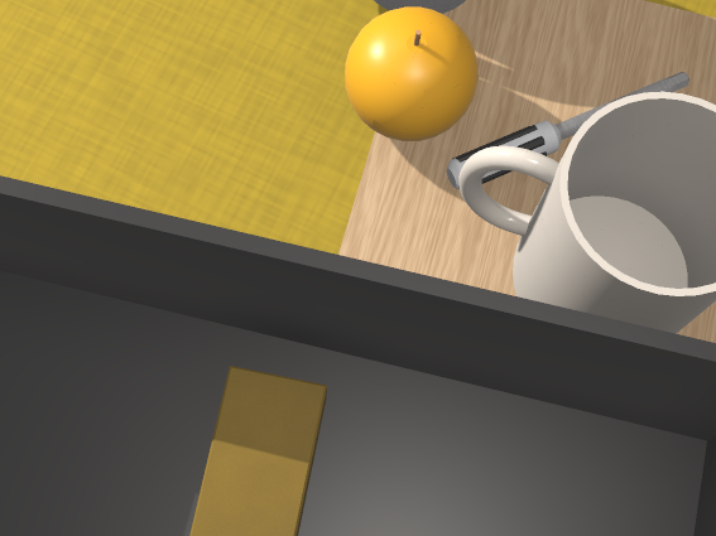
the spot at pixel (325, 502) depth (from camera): 496 millimetres
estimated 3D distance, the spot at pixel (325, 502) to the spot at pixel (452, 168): 169 millimetres
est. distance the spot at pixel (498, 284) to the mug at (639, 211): 78 millimetres
